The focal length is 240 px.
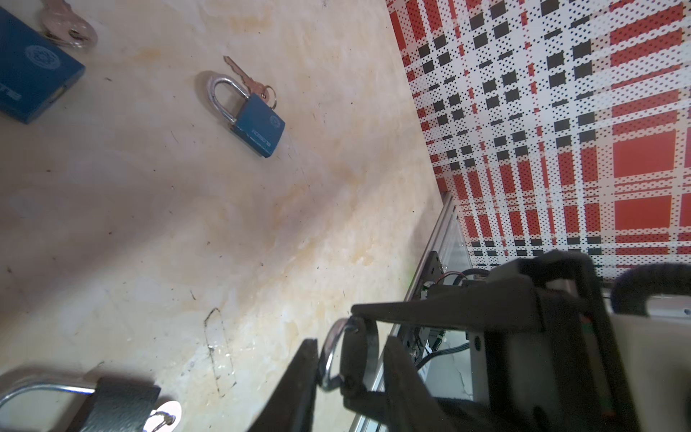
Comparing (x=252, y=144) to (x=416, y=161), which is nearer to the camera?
(x=252, y=144)

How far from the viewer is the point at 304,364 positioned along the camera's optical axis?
0.077m

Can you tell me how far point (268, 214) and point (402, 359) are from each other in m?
0.165

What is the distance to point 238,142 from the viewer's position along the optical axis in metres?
0.197

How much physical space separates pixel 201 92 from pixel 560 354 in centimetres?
24.6

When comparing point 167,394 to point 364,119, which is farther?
point 364,119

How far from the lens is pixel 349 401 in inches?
4.21

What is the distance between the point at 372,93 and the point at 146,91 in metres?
0.291

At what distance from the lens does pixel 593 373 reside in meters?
0.090

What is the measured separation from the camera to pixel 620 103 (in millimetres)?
410

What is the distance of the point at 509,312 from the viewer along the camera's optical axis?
97 mm

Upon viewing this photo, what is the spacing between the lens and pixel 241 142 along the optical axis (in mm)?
199

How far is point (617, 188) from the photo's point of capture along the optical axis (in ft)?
1.537

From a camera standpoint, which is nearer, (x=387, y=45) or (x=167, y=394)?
(x=167, y=394)

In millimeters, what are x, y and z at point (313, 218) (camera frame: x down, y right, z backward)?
(5, -38, -253)

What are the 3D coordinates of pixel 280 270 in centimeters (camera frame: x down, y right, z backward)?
(4.7, -6.2, -21.6)

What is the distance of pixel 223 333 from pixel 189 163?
11.4cm

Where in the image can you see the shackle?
[329, 355]
